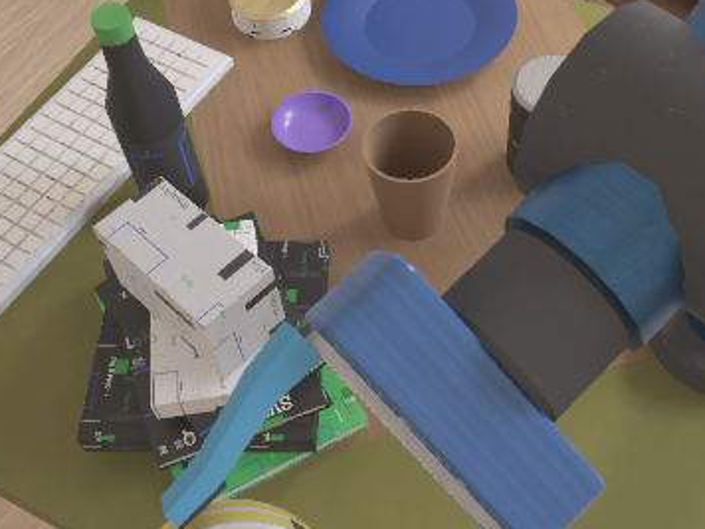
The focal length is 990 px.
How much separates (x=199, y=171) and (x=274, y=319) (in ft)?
0.74

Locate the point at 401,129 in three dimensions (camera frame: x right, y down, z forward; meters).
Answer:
(0.043, -0.119, 0.866)

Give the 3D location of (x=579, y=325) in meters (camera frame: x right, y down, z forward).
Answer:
(0.083, 0.022, 0.359)

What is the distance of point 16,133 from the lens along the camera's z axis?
3.252 ft

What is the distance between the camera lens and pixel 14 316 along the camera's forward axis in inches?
35.01

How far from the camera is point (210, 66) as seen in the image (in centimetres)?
102.1

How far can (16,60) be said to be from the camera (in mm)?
2155

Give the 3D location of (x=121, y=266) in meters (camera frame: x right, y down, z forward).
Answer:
(-0.172, 0.001, 0.744)

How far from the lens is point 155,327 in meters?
0.77

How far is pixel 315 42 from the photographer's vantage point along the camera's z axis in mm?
1050

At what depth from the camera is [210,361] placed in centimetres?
73.1

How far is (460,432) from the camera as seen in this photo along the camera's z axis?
36.0 cm

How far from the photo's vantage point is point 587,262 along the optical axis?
35.6 cm
